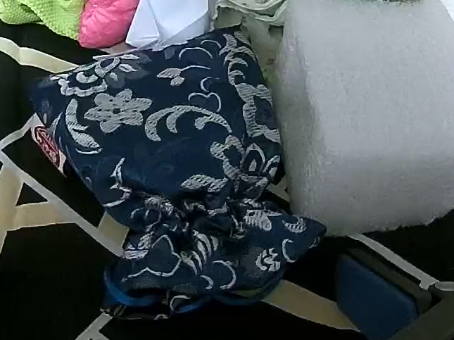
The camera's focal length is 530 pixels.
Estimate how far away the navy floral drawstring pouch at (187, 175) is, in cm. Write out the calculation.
True span ~ 5.4 cm
Endpoints: (102, 209), (279, 139)
Span in the image = sqrt((279 - 102)**2 + (209 - 139)**2) = 190 px
Distance = focal length * true span / span in the image = 530 * 5.4 / 190 = 15.1 cm
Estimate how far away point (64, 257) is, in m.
0.15
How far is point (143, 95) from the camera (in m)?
0.16
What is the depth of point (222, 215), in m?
0.14
